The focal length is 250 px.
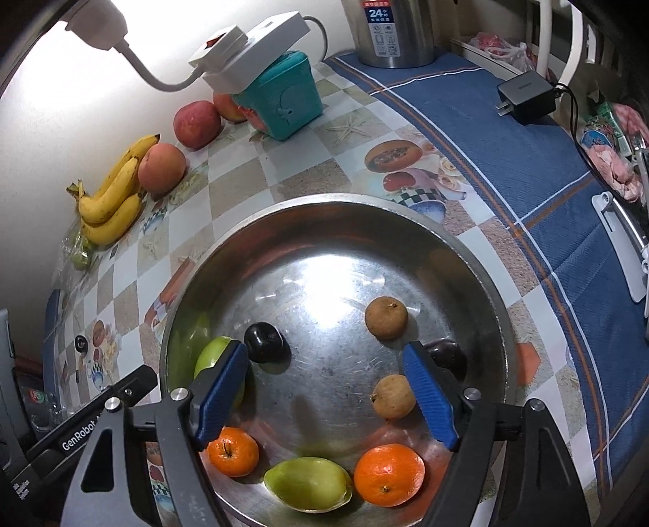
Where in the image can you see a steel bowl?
[324,200]

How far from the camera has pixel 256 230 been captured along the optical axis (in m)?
0.174

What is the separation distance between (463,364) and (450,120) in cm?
23.2

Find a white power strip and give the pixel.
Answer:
[252, 48]

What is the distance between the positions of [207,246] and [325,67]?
34.1cm

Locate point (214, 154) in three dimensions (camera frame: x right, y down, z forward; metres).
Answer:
(-0.147, -0.168, 0.282)

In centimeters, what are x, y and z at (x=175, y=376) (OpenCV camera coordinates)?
(-11.5, 7.6, 15.8)

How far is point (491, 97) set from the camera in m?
0.193

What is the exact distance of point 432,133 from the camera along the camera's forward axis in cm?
19.5

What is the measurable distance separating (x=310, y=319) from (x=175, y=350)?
11.0 cm

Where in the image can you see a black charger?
[527,99]

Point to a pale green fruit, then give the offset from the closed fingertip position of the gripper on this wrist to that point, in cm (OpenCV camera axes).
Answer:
(308, 482), offset (-0.9, 7.6, -2.6)

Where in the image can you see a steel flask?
[393,32]

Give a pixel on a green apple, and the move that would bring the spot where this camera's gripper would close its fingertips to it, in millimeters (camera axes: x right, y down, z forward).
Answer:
(210, 354), offset (-77, 15, 22)

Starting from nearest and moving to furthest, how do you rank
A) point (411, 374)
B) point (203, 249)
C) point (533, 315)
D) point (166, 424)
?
point (166, 424) → point (411, 374) → point (533, 315) → point (203, 249)

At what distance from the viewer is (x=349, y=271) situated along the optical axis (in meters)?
0.173

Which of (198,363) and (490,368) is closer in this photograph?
(490,368)

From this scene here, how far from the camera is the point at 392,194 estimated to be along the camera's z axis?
182mm

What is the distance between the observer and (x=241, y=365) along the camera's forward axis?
95mm

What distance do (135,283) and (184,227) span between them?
4.00 inches

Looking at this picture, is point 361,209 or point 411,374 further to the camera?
point 361,209

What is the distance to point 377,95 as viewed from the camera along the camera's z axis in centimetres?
23.5

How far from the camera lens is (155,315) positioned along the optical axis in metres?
0.218
